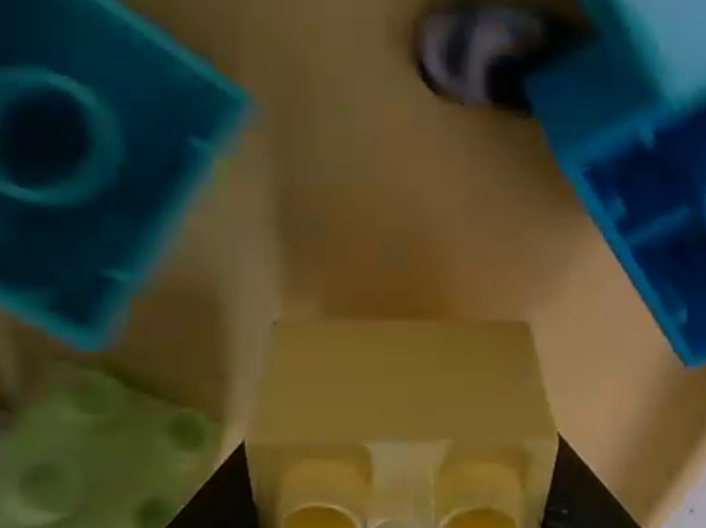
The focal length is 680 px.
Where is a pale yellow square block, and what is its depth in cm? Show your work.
Location: (402, 443)
Endpoints: (251, 475), (550, 475)
Size in the image = 550 - 251 = 299 px
True size ~ 3.2 cm
Distance = focal length * true size / size in the image = 680 * 3.2 / 299 = 7.3 cm
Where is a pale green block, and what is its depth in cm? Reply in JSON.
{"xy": [96, 466], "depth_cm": 9.5}
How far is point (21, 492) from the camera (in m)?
0.088
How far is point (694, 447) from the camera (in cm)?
11.5
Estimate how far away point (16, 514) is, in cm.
8.6
